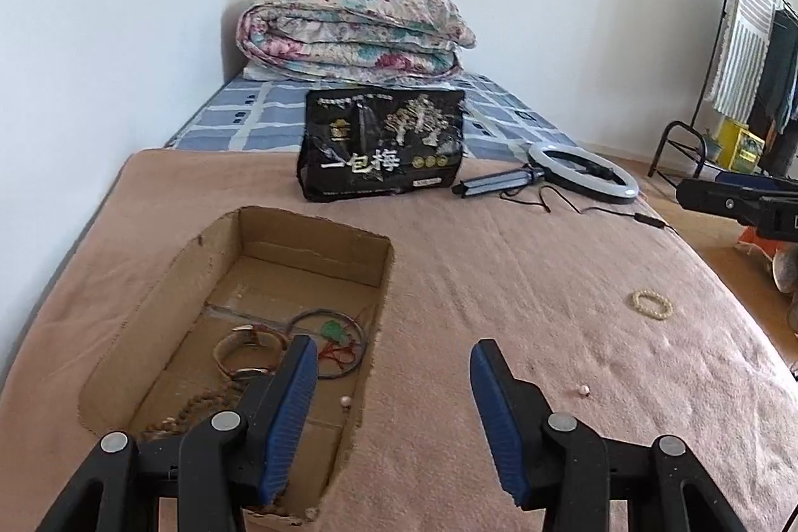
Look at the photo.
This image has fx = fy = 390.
The black snack bag is roughly 151 millimeters across.
For the folded floral quilt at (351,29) versus the green charm, closer to the camera is the green charm.
When the open cardboard box and the watch are compared by camera distance, the farther is the open cardboard box.
The black snack bag lies at roughly 520 millimeters from the camera.
